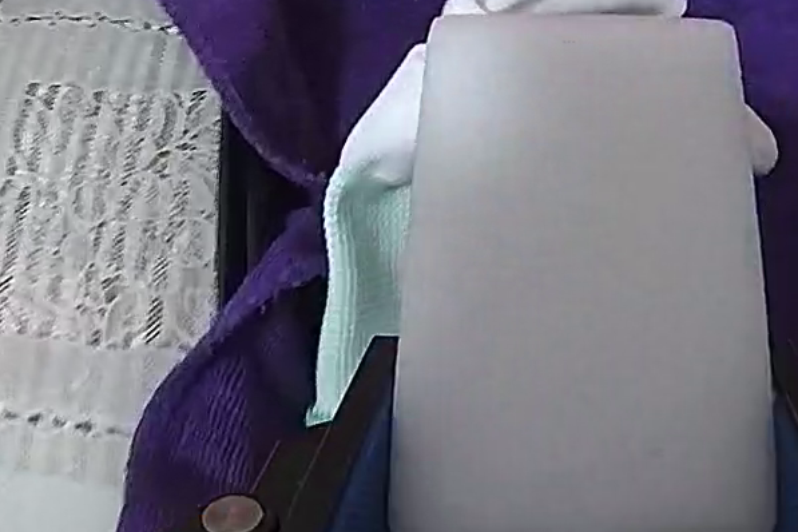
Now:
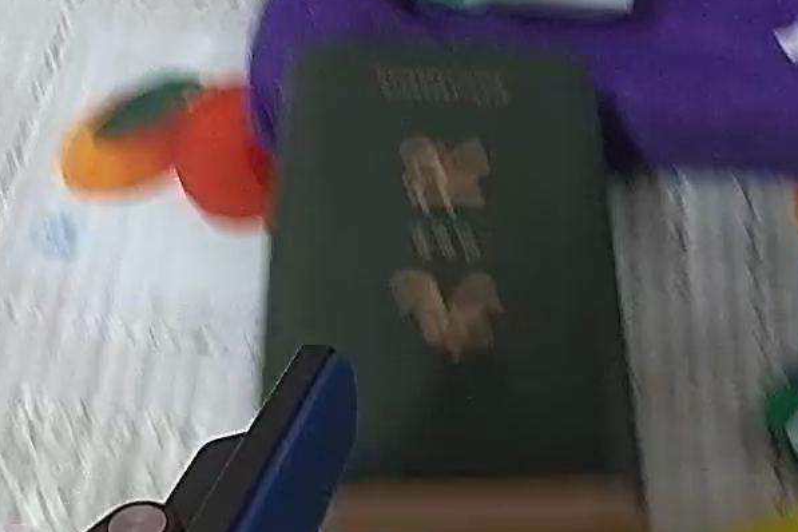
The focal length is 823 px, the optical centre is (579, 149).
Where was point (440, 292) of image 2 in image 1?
out of view
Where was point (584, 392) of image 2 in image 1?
out of view
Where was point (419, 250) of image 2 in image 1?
out of view
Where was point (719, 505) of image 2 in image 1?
out of view
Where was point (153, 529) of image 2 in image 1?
on the gripper
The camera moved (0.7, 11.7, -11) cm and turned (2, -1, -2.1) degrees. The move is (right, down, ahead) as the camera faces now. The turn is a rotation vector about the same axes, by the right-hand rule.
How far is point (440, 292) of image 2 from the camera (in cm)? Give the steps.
Match in image 1: out of view, so can't triangulate
Depth by eye ≈ 16.7 cm
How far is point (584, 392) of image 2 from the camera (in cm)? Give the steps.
Match in image 1: out of view, so can't triangulate
Depth by eye ≈ 16.2 cm
